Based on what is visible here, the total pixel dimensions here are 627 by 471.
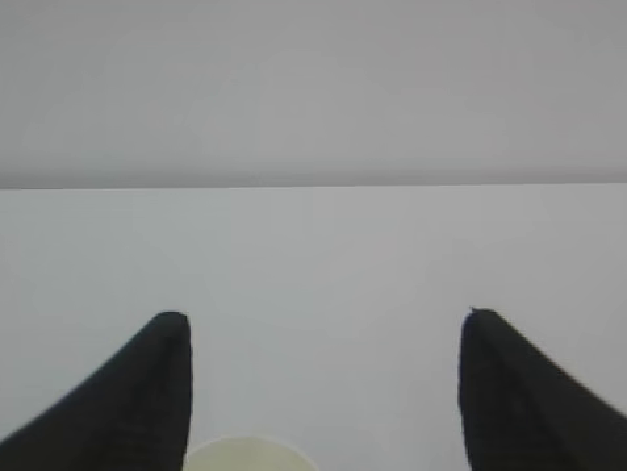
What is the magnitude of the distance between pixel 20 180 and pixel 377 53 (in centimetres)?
33.1

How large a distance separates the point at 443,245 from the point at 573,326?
117 millimetres

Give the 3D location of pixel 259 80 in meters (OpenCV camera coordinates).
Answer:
(-0.045, -0.129, 0.532)

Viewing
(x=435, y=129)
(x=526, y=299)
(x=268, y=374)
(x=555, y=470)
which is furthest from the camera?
(x=435, y=129)

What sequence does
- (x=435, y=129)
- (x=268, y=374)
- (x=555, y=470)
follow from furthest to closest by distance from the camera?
(x=435, y=129)
(x=268, y=374)
(x=555, y=470)

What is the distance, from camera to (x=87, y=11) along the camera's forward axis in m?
0.471

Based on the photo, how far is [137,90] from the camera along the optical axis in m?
0.523

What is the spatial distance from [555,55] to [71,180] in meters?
0.439

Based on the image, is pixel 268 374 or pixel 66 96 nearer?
pixel 268 374

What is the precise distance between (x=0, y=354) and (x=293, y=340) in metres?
0.182

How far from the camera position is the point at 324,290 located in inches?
18.99

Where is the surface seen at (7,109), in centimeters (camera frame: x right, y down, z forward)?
(-24.8, -10.2, 52.2)

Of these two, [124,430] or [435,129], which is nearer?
[124,430]

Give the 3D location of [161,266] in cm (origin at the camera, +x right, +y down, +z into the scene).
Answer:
(-11.3, 2.3, 48.5)

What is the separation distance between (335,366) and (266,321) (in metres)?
0.059

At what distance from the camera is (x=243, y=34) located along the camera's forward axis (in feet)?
1.640

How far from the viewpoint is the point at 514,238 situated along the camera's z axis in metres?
0.556

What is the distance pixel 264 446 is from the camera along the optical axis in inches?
10.95

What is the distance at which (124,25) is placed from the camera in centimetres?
48.2

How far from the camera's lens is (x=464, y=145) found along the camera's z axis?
61.0 centimetres

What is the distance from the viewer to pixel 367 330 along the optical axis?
45.4 cm

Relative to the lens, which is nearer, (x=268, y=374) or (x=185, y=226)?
(x=268, y=374)

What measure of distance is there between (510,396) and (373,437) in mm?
308
